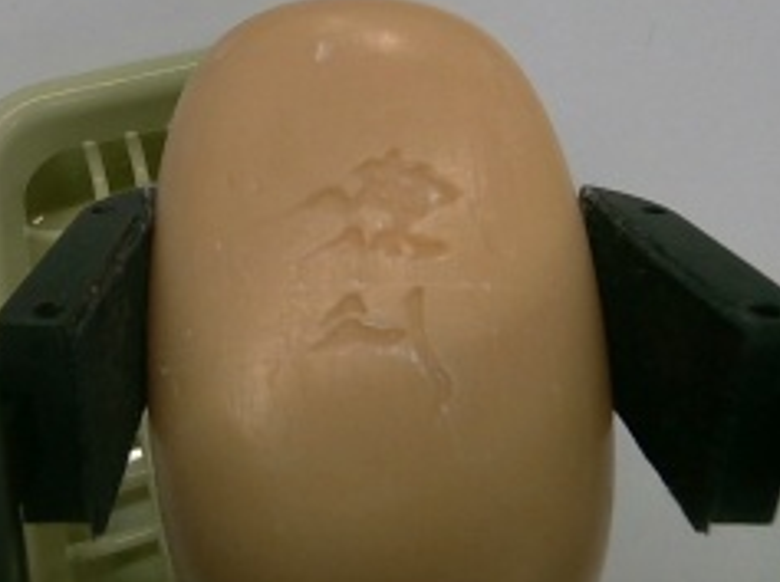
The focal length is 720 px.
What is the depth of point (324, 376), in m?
0.073
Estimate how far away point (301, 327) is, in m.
0.075
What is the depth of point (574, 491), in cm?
7.5
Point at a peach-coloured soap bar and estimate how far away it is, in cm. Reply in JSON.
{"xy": [376, 373], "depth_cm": 7.3}
